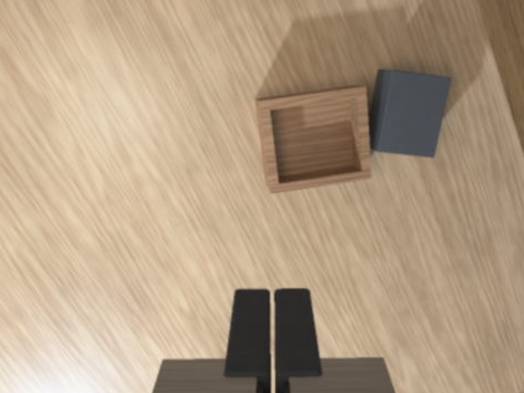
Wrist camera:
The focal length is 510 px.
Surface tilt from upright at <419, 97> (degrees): 90
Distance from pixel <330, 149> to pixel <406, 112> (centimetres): 6.6
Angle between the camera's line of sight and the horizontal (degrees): 74
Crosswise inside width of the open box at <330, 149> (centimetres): 5.7
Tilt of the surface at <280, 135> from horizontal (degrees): 0
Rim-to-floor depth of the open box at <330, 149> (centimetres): 2.4
